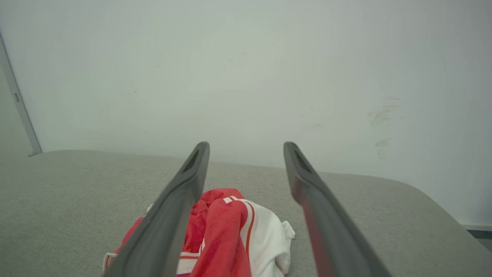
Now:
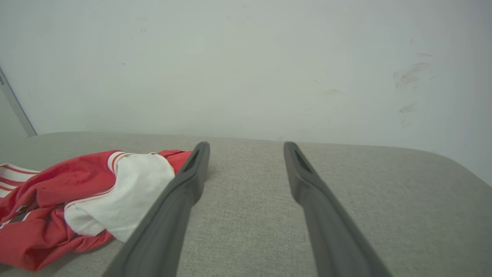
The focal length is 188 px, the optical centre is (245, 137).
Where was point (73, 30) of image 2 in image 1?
[94, 60]
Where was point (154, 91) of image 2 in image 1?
[161, 117]
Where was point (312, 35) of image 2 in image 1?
[300, 79]
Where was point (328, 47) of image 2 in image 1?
[313, 89]
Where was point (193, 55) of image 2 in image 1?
[199, 89]
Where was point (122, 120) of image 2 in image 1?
[128, 141]
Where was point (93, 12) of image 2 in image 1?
[114, 47]
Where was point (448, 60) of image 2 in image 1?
[413, 103]
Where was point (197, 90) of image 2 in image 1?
[200, 119]
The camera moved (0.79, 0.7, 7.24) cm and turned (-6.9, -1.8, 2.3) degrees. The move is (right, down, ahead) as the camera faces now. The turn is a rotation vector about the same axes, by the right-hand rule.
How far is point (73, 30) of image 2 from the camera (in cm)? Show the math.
In image 1: (94, 60)
Lens distortion: too large to triangulate
Depth by eye ≈ 57.2 cm
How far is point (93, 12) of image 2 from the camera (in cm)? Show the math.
In image 1: (114, 47)
Lens distortion: too large to triangulate
Depth by eye ≈ 53.8 cm
